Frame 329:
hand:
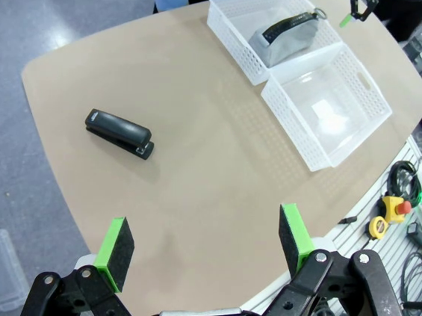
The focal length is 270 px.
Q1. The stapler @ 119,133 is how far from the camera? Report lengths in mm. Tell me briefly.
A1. That's 406 millimeters.

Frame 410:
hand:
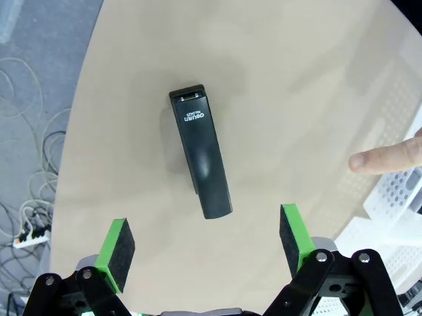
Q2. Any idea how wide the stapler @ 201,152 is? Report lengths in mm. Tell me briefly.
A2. Somewhere near 28 millimeters.

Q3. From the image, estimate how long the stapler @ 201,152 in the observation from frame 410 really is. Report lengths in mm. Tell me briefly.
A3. Best guess, 118 millimeters.

